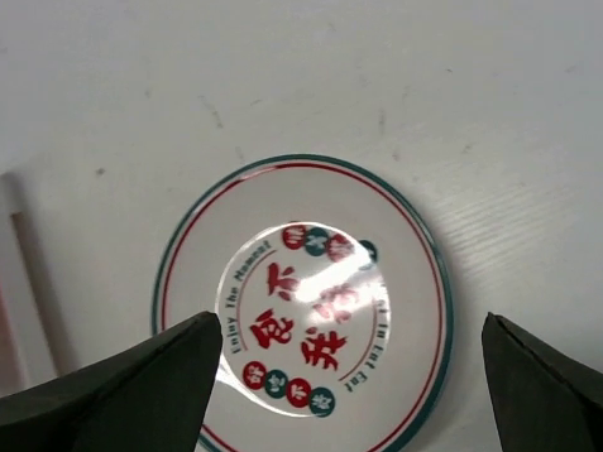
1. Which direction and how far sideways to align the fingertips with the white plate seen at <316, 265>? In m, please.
0.030m to the left
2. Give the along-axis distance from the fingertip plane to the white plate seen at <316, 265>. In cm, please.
11.9cm
